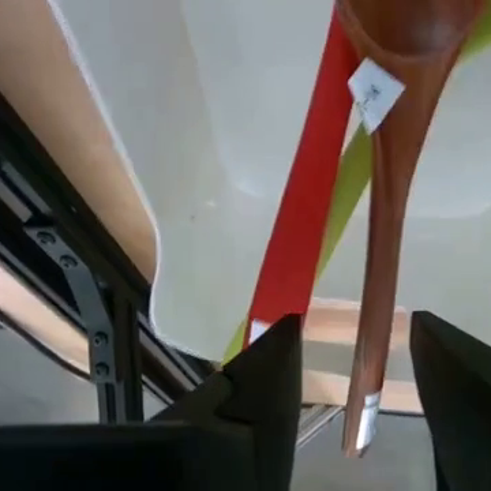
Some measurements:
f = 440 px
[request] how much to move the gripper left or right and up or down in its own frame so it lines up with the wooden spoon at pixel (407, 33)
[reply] Move 1.2 centimetres right and 6.8 centimetres up.
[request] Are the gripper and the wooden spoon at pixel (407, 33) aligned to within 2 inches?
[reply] no
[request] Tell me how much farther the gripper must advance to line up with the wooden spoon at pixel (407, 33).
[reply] 1.8 centimetres in the pointing direction.
